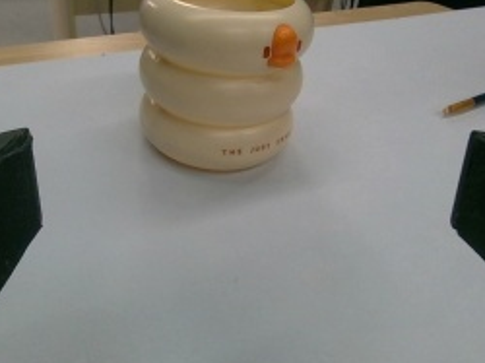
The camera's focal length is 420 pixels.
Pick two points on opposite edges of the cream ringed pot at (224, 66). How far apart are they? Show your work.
Actual size ~ 9.7 cm
Edge pixels: (140, 73), (301, 73)
Size in the image = 301 - 140 = 161 px
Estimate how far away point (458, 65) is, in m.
0.445
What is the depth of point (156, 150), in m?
0.285
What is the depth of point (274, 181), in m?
0.266
